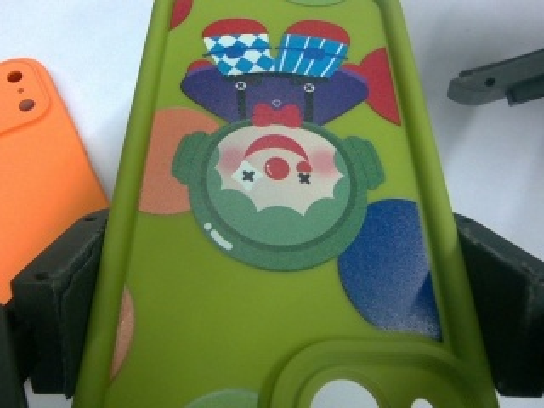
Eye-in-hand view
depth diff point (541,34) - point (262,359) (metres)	0.209
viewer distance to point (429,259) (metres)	0.076
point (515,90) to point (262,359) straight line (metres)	0.137
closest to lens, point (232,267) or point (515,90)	point (232,267)
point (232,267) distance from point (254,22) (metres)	0.066
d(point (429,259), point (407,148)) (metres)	0.025
